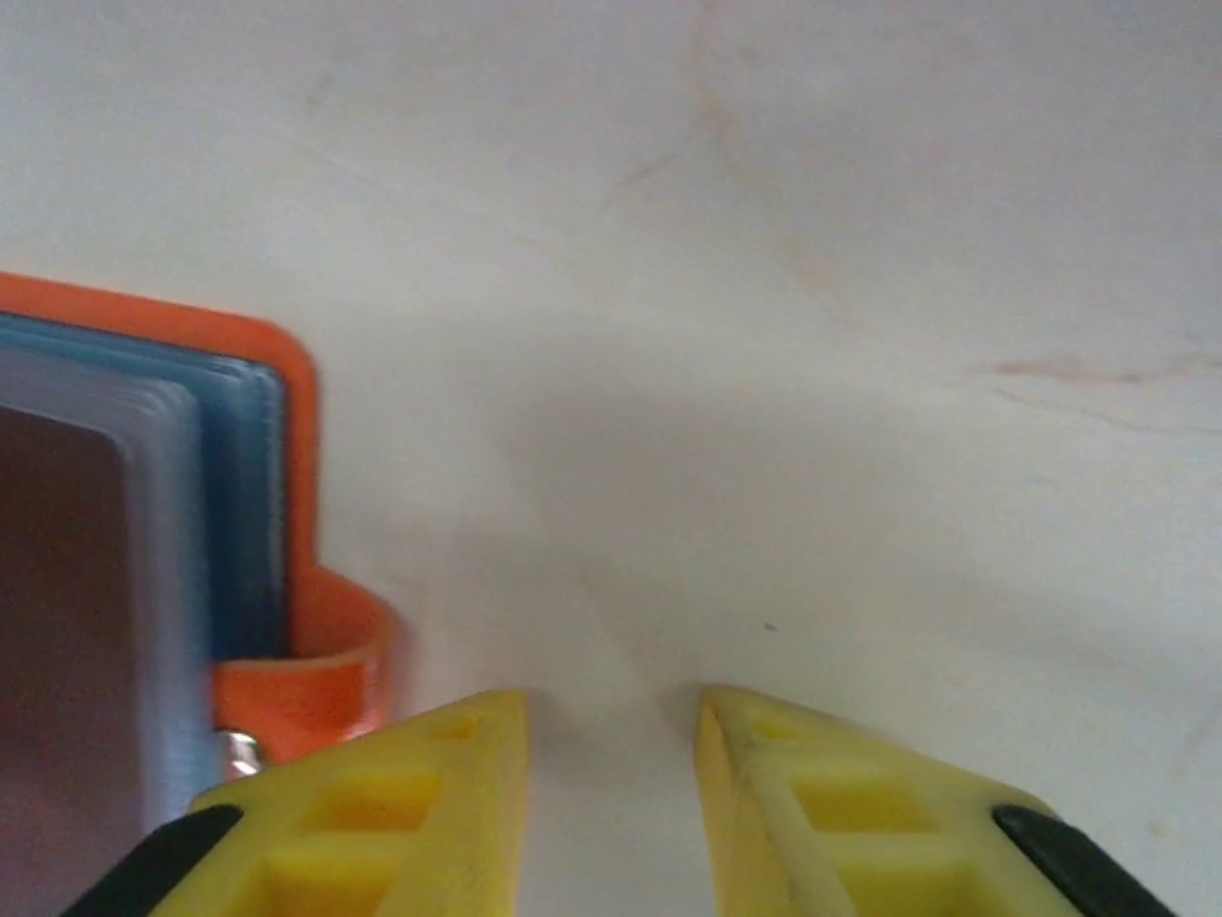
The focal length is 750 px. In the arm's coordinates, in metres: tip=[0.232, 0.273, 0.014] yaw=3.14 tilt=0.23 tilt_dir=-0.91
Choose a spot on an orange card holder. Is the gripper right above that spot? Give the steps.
Orange card holder: at (325, 696)
Going straight down, the gripper lands at: (619, 722)
Offset right in the image: about -0.034 m
Offset up in the image: about 0.007 m
Image right, in the arm's axes = (cos(yaw), sin(yaw)) = (cos(3.14), sin(3.14)) = (-1.000, 0.002)
Image up, in the arm's axes = (-sin(yaw), cos(yaw)) = (-0.002, -1.000)
Move = offset right * image right + offset up * image up = -0.034 * (-1.000, 0.002) + 0.007 * (-0.002, -1.000) = (0.034, -0.007) m
Target = tip + move = (0.232, 0.273) + (0.034, -0.007) = (0.266, 0.266) m
Length of the move = sqrt(0.034^2 + (-0.007)^2) = 0.035 m
Lined up (within 0.02 m)? 0.035 >= 0.02, so no
